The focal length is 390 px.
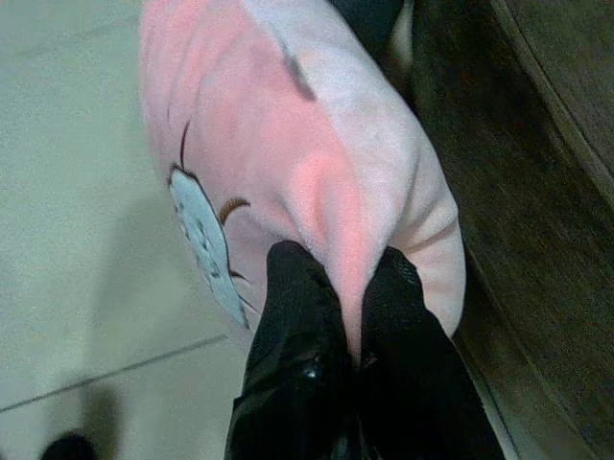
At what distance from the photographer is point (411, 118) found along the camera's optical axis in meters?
0.102

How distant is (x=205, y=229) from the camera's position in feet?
0.535

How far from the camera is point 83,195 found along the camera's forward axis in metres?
0.564

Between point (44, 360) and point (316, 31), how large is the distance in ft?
1.821

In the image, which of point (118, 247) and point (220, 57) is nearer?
point (220, 57)

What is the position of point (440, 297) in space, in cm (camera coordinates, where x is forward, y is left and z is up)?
(12.0, -4.1, -2.1)

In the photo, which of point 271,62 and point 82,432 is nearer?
point 271,62

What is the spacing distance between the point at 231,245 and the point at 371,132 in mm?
74

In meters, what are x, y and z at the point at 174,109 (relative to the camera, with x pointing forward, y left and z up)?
(0.164, 0.057, 0.051)

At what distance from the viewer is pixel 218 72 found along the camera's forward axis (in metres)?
0.135

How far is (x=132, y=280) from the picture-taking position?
52.0 centimetres

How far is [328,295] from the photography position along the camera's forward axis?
6.9 centimetres

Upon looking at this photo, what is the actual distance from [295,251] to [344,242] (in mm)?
16

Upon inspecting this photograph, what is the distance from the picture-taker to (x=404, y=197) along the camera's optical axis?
0.086 meters

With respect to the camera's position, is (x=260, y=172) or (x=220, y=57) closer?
(x=260, y=172)

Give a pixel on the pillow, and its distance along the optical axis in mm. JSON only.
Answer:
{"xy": [287, 144], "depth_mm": 97}

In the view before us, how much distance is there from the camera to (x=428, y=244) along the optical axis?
0.359ft

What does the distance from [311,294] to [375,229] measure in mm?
18
